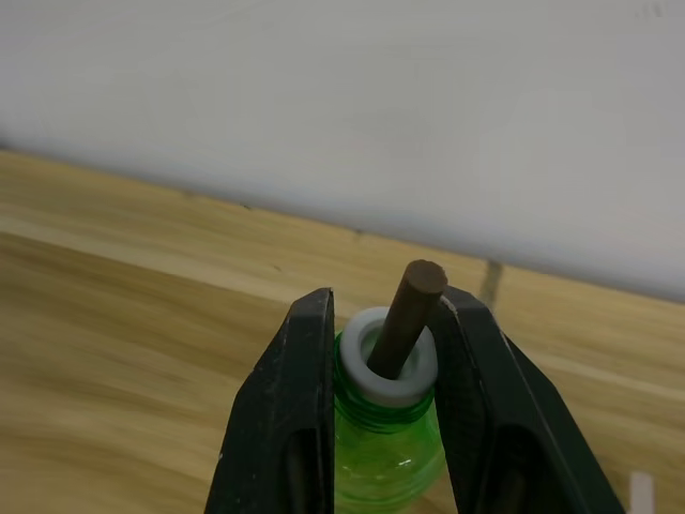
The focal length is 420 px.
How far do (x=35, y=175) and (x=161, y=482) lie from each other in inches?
7.63

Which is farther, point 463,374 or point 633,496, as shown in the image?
point 633,496

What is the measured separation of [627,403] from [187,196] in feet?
0.829

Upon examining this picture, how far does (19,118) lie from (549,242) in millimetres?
321

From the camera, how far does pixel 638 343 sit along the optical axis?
21.1 cm

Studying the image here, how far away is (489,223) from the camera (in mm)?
226

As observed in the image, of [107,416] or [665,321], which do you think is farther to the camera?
[665,321]

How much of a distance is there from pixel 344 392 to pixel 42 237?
0.208 metres

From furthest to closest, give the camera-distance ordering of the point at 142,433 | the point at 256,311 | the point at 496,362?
the point at 256,311
the point at 142,433
the point at 496,362

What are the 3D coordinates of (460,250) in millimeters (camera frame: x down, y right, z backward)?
(-2, 69, -245)

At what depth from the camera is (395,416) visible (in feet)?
0.267

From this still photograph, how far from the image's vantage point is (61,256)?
0.679 feet

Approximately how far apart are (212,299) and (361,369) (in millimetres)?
140

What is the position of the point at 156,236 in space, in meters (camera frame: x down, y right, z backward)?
(-0.009, -0.101, -0.222)

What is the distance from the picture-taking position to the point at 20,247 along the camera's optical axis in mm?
207

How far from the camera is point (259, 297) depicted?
0.206 metres

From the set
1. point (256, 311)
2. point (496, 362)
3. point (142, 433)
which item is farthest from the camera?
point (256, 311)

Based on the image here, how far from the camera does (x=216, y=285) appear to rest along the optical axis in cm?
20.8

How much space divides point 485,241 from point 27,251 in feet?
0.801

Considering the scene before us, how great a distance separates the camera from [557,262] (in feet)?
0.781

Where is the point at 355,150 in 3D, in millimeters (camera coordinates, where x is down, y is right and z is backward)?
(-51, 6, -209)

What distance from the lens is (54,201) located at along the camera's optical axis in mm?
228
